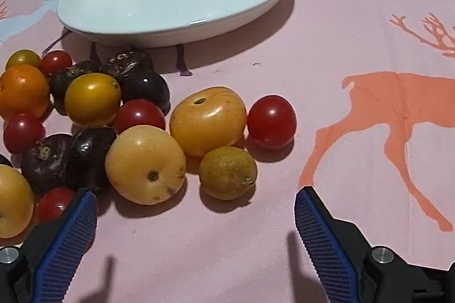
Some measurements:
Input: Would pulling the yellow tomato seen at 94,96 to the right bring it closer to the centre of the photo? Answer in JSON.
Output: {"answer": "yes"}
Input: In this photo, which edge of the bigger orange-yellow fruit seen at 22,89 faces toward the yellow tomato seen at 94,96: right or left? Answer in JSON.
Output: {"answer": "right"}
Input: Which side edge of the image is the red tomato seen at 270,119 not nearer to than the bigger orange-yellow fruit seen at 22,89, right or left? Answer in JSON.
Output: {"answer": "left"}
